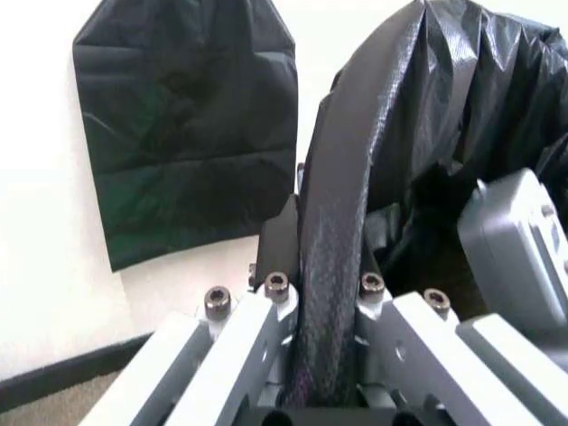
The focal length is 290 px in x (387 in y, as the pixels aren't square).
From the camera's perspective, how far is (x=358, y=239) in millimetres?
89

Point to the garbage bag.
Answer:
(463, 95)

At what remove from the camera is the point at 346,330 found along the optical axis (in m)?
0.083

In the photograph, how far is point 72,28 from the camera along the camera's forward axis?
1.119 feet

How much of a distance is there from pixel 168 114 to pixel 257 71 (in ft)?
0.450

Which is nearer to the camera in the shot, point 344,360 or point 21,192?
point 344,360

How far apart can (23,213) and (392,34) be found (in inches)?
19.22

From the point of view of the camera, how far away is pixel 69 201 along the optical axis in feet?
1.349

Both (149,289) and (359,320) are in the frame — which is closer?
(359,320)

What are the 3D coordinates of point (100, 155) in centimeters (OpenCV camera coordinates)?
(-24.2, -5.7, 38.2)

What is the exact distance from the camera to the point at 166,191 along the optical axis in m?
0.438

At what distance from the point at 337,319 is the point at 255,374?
0.027 meters

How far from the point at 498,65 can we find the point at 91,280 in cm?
55.3

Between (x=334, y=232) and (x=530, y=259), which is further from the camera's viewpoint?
(x=530, y=259)

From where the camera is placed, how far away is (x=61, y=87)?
35.6 centimetres

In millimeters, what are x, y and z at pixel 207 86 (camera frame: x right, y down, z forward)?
(-108, -134, 411)

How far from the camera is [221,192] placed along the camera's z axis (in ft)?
1.571

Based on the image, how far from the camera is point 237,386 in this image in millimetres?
60
